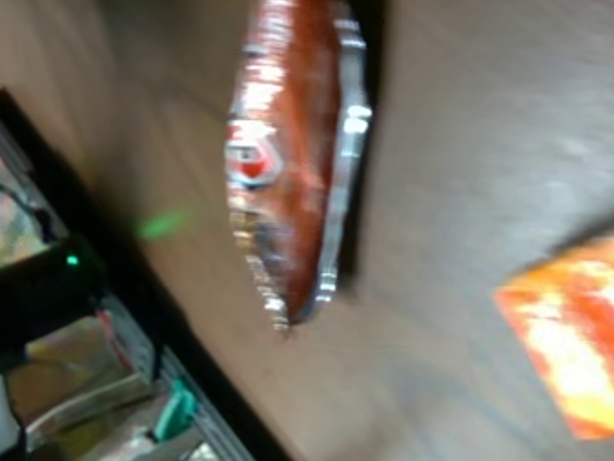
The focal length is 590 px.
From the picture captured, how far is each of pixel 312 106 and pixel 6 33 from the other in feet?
1.287

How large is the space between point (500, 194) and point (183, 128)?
0.201m

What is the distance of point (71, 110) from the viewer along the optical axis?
454 mm

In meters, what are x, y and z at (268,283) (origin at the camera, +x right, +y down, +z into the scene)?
(-0.016, 0.023, 0.261)

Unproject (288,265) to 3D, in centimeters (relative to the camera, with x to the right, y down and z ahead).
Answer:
(-0.7, 1.5, 25.1)

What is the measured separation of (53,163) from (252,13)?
0.335 m

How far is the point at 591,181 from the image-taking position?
0.550ft

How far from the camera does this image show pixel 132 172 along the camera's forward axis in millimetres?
412

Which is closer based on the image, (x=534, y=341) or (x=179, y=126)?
(x=534, y=341)

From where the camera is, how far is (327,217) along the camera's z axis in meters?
0.242

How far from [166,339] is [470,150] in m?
0.317

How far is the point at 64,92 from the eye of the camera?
17.67 inches

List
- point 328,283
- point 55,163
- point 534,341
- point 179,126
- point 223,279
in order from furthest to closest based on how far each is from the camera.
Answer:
point 55,163, point 223,279, point 179,126, point 328,283, point 534,341

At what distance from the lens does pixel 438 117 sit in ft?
0.660

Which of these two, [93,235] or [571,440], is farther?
[93,235]

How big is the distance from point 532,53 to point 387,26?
55mm

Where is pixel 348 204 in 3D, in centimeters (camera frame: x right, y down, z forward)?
(1.8, -1.1, 25.3)

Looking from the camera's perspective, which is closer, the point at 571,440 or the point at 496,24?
the point at 496,24

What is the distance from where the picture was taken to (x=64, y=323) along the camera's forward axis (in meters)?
0.456

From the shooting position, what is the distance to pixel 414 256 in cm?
23.4

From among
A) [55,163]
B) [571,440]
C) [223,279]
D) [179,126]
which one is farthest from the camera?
[55,163]

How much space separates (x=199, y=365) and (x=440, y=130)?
302mm

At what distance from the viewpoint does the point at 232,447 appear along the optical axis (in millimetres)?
410
